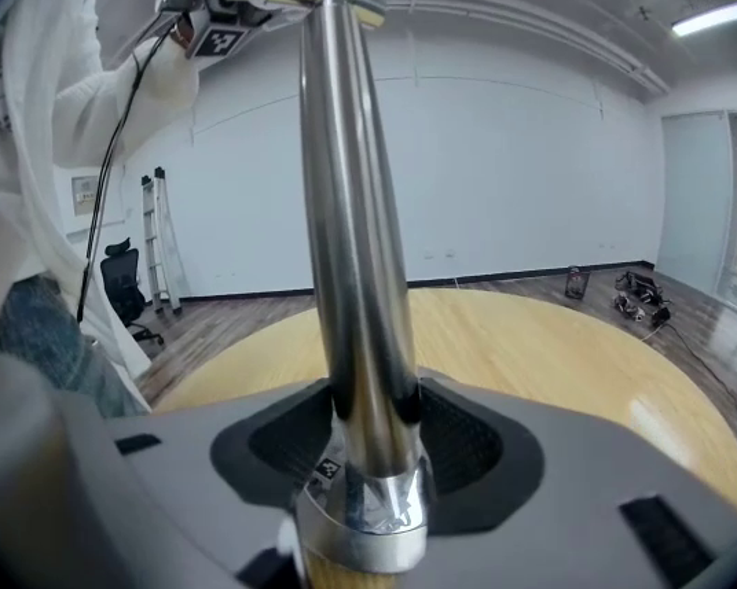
What's farther from the viewpoint: the surface at 539,357 or the surface at 486,236?
(1) the surface at 539,357
(2) the surface at 486,236
2
Looking at this photo, what's the depth of the surface at 253,146?
(1) 98 cm
(2) 179 cm
2
Guess how far the surface at 421,187 is from the lens.
(1) 186 cm
(2) 655 cm
(3) 283 cm
(4) 431 cm
1
Which of these two is further from the camera: the surface at 242,367, the surface at 457,213?
(1) the surface at 242,367
(2) the surface at 457,213
2
What's the depth to the surface at 227,247?
(1) 229 cm
(2) 118 cm
1
what is distance between the surface at 242,367 and the surface at 253,146
(1) 256 cm
(2) 536 cm
1
